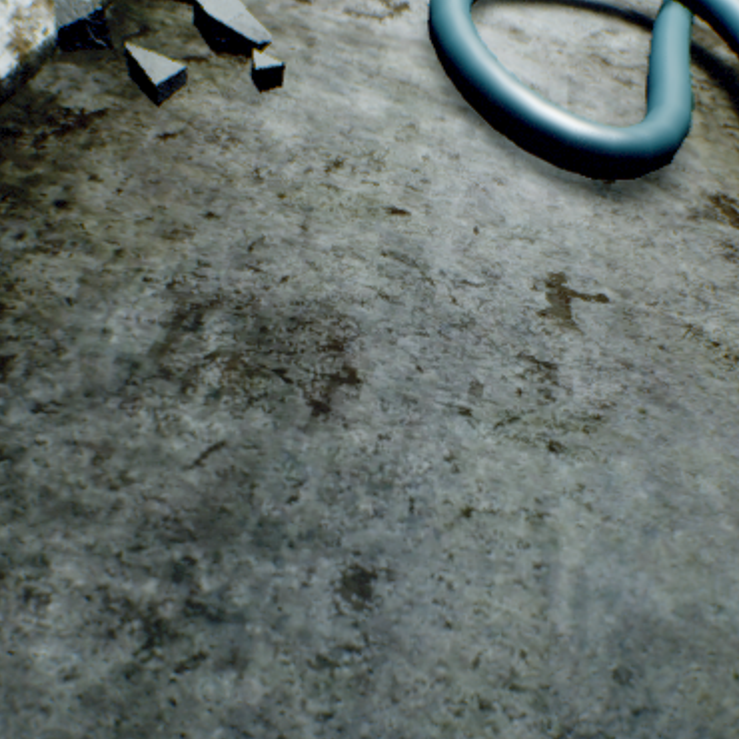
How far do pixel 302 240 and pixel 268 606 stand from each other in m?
0.54

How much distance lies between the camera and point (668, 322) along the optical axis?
3.20ft

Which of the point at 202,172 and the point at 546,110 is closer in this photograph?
the point at 202,172

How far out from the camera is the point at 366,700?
1.96 ft

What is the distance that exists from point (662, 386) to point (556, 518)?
0.29 m

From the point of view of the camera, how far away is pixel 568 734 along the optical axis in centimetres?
60

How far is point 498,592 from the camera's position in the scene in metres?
0.68

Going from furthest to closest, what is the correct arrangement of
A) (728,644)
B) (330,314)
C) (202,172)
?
(202,172) > (330,314) > (728,644)

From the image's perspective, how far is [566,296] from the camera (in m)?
0.98

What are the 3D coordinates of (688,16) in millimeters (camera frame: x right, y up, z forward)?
(811, 890, 1559)

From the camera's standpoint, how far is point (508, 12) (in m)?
1.59

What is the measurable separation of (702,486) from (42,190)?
99cm

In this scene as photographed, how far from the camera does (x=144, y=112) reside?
110 centimetres

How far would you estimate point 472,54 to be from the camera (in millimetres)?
1220

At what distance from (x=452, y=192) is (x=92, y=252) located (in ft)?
1.88

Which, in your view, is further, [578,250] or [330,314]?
[578,250]

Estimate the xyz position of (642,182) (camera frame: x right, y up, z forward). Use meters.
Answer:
(0.54, 0.36, 1.21)

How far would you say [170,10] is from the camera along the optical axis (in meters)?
1.32

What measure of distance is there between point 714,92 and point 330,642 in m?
1.57

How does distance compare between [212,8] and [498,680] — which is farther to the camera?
[212,8]

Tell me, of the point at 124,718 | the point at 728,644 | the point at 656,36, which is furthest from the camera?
the point at 656,36

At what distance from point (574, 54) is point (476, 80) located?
18.5 inches

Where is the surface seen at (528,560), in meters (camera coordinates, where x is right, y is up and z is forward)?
(0.18, -0.21, 0.70)
